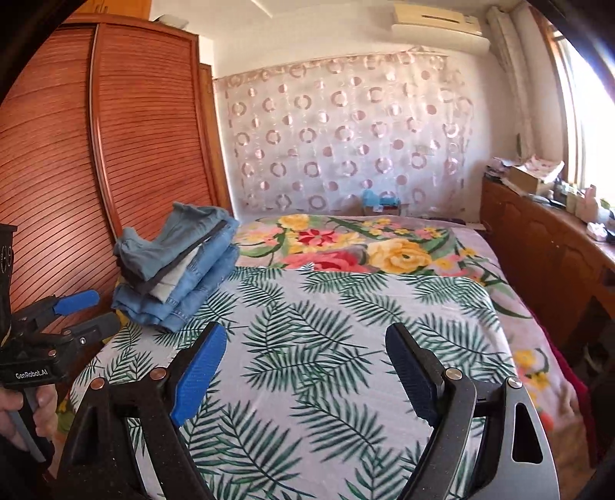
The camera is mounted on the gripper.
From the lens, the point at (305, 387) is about 10in away.
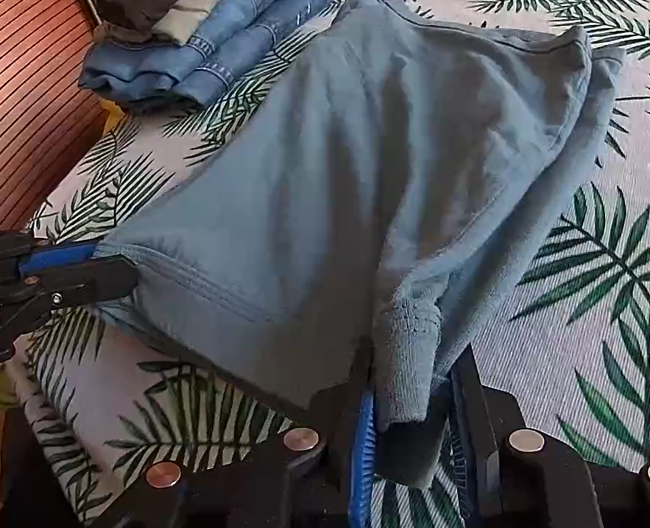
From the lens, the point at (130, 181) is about 13in away.
